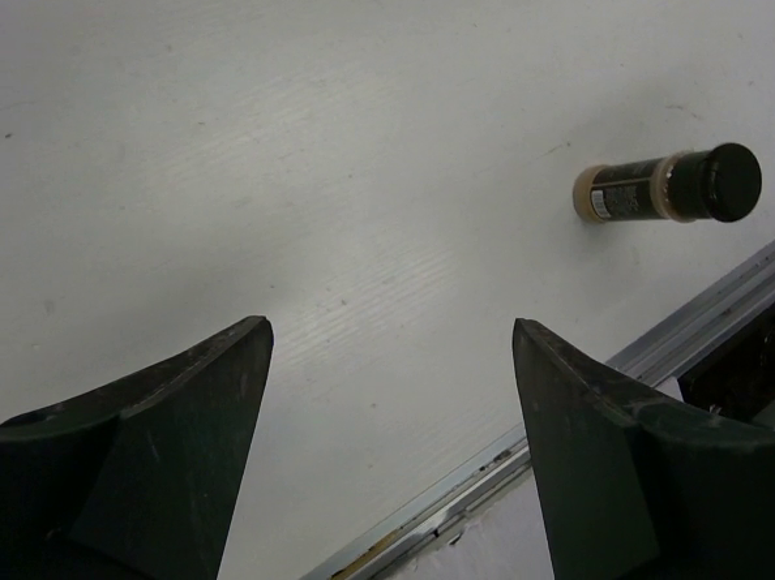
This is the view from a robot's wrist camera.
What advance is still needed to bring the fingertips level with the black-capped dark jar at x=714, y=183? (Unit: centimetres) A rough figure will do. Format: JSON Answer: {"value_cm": 11}
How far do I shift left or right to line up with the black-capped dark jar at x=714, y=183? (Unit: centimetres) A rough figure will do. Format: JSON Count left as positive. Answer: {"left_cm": -16}
